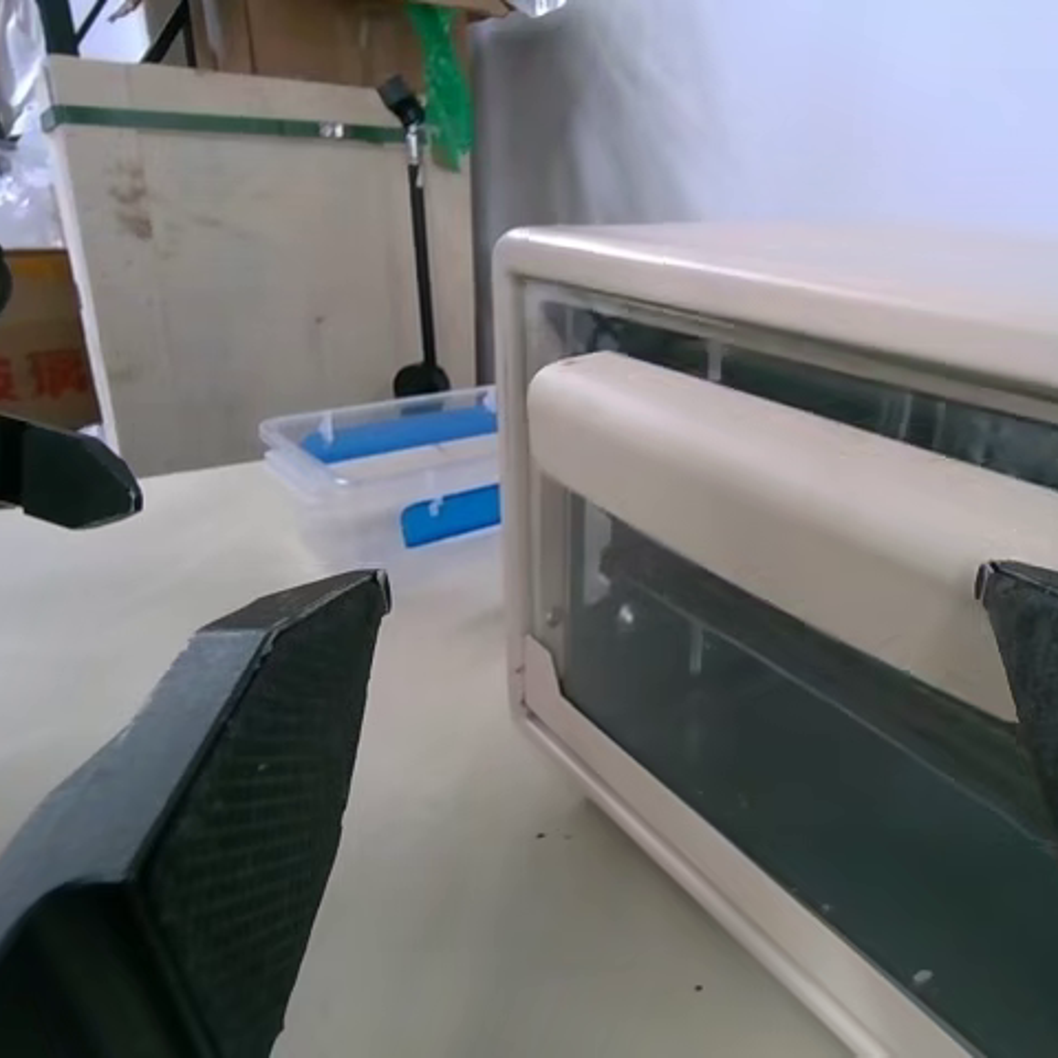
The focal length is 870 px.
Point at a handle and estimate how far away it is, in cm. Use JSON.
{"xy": [840, 541], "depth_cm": 13.0}
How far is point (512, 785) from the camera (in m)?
0.311
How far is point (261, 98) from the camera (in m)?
0.948
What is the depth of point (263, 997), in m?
0.068
